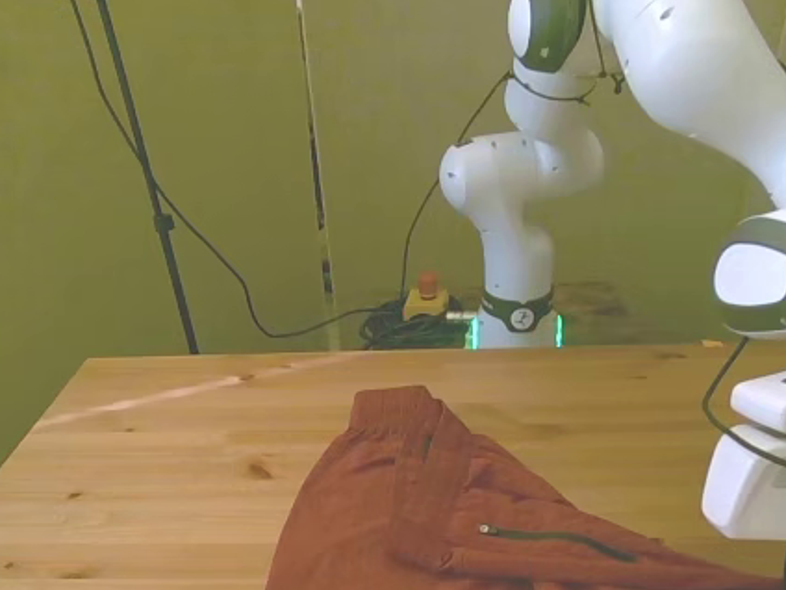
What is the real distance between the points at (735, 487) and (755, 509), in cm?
2.4
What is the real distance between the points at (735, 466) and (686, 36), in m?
0.36
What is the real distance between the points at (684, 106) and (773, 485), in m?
0.34
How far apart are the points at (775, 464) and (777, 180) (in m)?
0.29
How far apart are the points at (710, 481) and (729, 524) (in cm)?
3.3
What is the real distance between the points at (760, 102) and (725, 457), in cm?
32.0
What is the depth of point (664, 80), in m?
0.61
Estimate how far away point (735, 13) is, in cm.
59.5
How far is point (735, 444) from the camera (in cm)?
49.4
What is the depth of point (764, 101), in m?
0.61
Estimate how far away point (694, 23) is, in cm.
59.0
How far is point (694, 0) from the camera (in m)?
0.59
